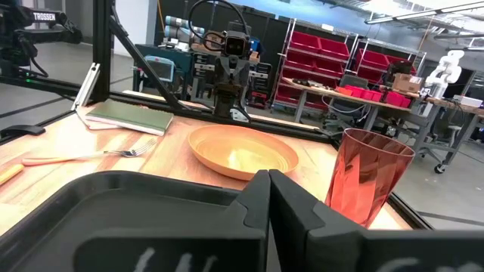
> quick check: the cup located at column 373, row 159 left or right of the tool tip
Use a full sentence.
Relative to my fingers, the cup located at column 373, row 159 is on my right.
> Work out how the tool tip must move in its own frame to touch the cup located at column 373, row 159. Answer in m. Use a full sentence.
The hand-frame displacement from the fingertips to the cup located at column 373, row 159 is 0.146 meters right, 0.073 meters down and 0.169 meters forward.
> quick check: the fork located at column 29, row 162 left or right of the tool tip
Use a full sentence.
Relative to my fingers, the fork located at column 29, row 162 is on my left.
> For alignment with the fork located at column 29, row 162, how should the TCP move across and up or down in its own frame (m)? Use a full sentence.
The sideways and vertical offset from the gripper's axis to the fork located at column 29, row 162 is 0.338 meters left and 0.111 meters down.
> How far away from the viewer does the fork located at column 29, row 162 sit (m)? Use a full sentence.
The fork located at column 29, row 162 lies at roughly 0.369 meters from the camera.
